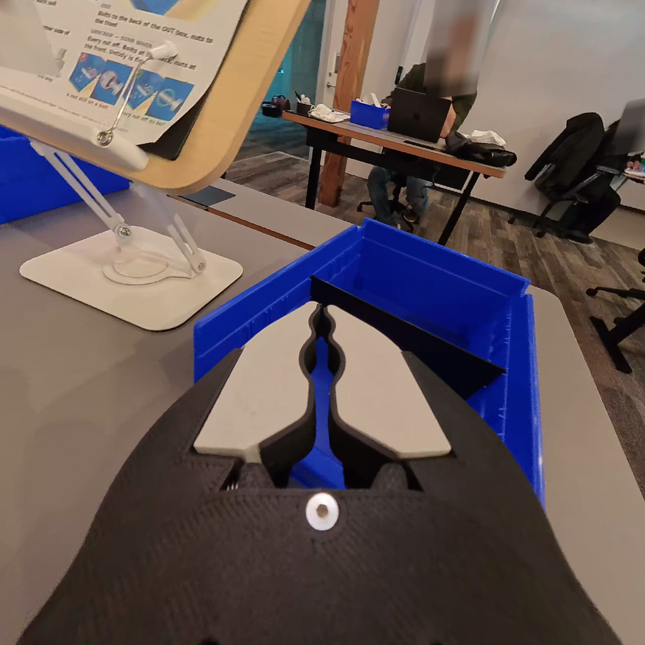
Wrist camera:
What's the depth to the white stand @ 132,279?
34.0 centimeters
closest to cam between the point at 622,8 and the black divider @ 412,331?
the black divider @ 412,331
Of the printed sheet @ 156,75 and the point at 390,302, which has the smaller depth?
the printed sheet @ 156,75
